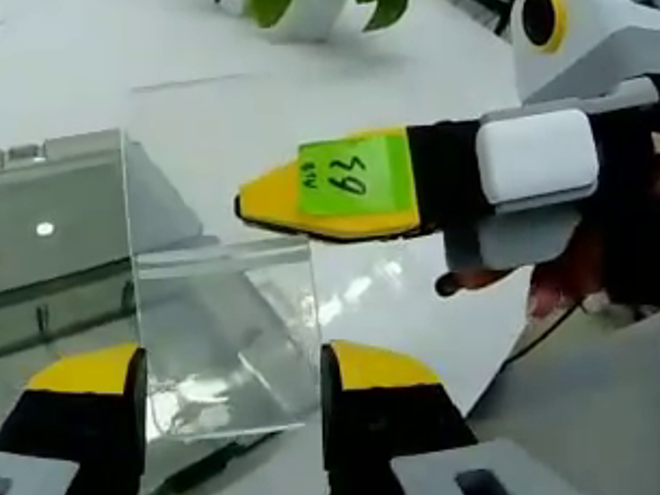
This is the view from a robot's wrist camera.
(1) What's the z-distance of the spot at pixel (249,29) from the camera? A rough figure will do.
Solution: Roughly 0.59 m.
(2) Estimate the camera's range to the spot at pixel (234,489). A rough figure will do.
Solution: 0.21 m, roughly.
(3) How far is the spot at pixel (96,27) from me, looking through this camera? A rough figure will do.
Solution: 0.43 m, roughly.
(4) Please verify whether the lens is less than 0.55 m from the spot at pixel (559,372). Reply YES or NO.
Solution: YES
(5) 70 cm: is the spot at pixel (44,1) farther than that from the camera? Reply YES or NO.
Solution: NO
